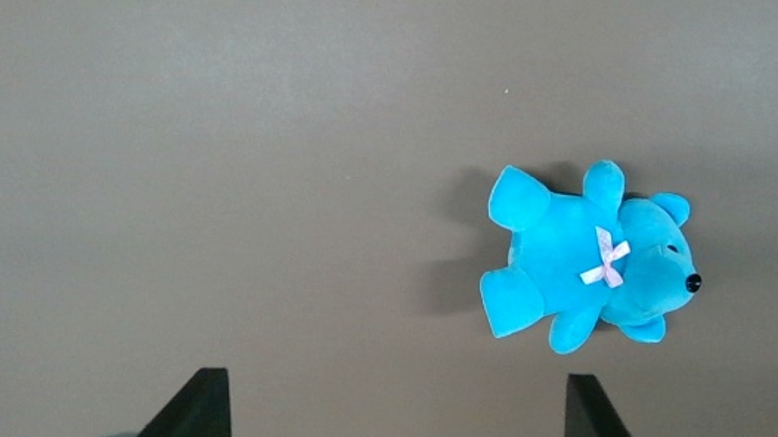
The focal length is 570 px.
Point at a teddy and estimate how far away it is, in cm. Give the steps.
Pixel: (595, 256)
Edges: (508, 262), (689, 250)
Span in the image = sqrt((689 - 508)^2 + (262 - 250)^2) = 181 px
Actual span: about 15.6 cm
Depth = focal length * actual span / span in the image = 570 * 15.6 / 181 = 49.1 cm
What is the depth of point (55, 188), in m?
0.565
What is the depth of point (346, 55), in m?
0.535
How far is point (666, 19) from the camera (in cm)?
51.9
